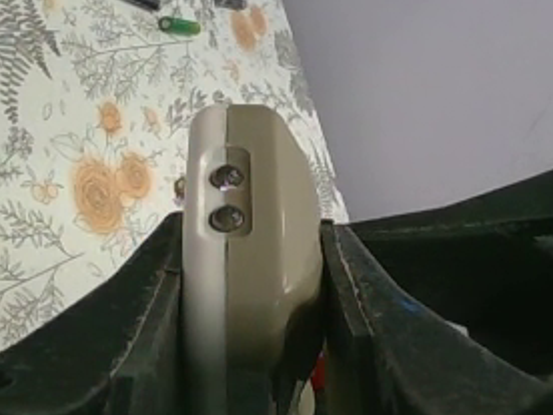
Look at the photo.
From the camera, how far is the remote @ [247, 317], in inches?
4.3
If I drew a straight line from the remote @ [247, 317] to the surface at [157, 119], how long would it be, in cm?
43.1
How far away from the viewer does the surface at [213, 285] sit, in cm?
10.9
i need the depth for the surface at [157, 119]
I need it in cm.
52.6
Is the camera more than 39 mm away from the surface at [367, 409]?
yes
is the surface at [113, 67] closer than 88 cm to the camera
yes
